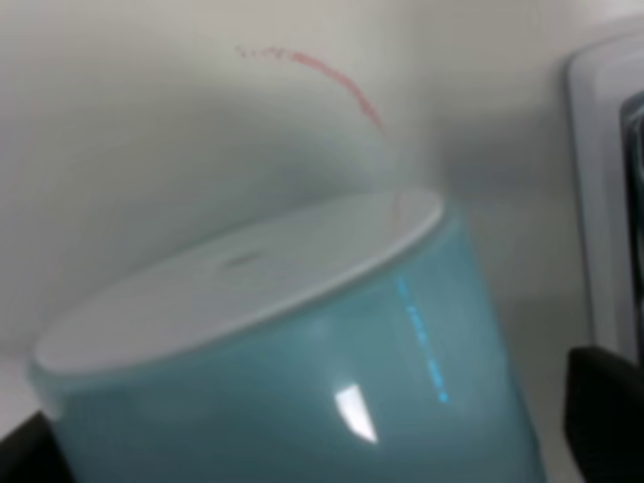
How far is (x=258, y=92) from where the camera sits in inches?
5.15

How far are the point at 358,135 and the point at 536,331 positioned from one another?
0.200ft

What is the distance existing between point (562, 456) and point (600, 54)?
9.4 centimetres

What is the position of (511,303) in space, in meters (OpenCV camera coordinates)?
(0.043, 0.015, 0.140)

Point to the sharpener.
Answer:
[303,382]

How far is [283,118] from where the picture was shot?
0.434 ft

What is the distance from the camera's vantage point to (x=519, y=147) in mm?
136

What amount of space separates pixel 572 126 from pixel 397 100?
0.128 feet

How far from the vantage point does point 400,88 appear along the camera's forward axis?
132mm

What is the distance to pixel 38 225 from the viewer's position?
0.434ft

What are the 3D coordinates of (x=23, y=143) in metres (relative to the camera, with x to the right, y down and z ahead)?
(-0.062, -0.020, 0.130)

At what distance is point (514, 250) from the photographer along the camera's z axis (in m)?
0.139

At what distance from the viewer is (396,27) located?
0.427 feet

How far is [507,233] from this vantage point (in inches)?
5.45

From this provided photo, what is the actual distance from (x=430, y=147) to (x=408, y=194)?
11mm
